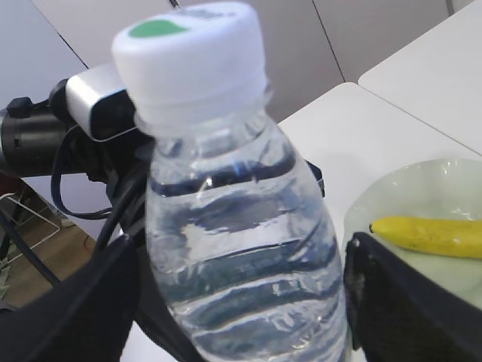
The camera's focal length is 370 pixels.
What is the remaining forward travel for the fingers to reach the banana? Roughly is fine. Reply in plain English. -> 25 cm forward.
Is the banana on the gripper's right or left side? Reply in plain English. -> I'd say right.
